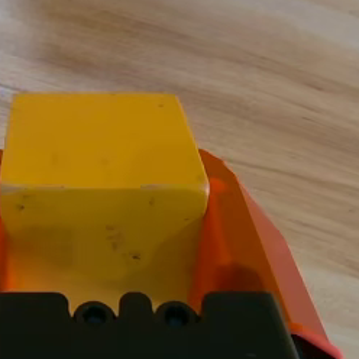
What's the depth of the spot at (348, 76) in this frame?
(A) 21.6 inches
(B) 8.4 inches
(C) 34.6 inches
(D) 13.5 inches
B

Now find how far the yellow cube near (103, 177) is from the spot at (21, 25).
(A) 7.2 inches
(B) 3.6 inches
B

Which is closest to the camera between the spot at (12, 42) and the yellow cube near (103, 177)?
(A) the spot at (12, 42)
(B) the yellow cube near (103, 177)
B

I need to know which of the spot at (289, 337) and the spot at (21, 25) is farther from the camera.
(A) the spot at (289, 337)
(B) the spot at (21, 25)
B

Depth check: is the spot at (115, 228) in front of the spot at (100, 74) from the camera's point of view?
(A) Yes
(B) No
A

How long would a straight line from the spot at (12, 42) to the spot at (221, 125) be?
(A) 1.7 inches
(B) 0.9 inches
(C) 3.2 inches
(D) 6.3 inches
C

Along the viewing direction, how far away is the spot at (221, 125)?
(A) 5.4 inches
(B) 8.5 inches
B

